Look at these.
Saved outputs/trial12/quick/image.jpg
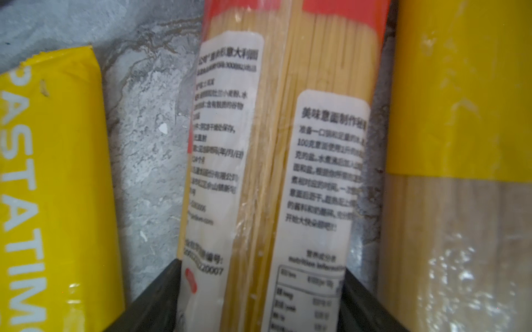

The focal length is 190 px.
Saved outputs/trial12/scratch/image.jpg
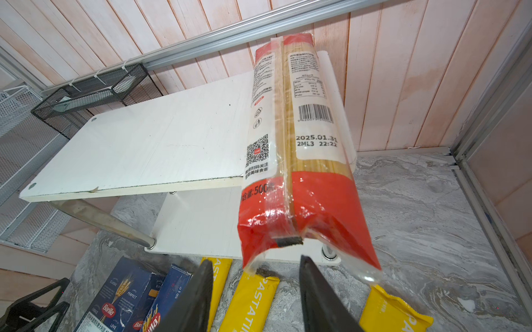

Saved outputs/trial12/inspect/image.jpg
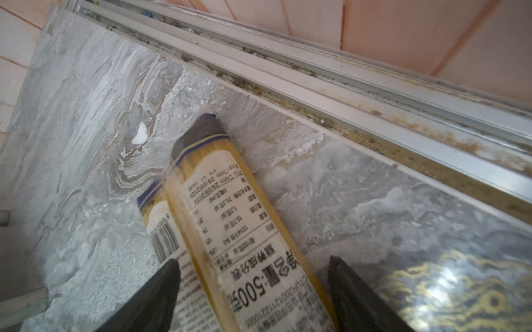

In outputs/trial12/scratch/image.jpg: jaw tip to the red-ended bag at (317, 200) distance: 0.05 metres
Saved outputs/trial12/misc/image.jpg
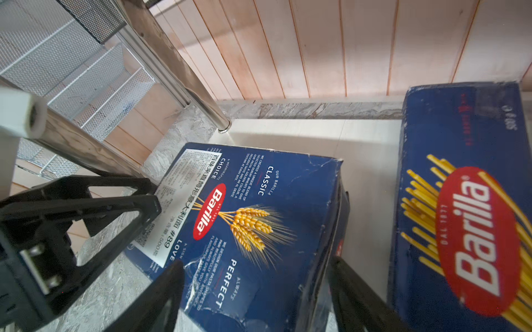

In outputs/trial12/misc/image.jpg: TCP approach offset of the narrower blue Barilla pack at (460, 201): 0.04 metres
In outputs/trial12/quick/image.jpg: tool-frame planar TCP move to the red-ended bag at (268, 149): 0.00 metres to the right and 0.06 metres up
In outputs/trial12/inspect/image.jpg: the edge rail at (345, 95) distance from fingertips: 0.14 metres
